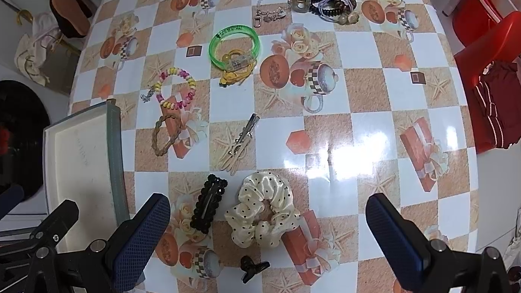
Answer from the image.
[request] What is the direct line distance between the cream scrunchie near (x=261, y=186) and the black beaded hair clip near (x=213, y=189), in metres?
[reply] 0.066 m.
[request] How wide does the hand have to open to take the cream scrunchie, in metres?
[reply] 0.080 m.
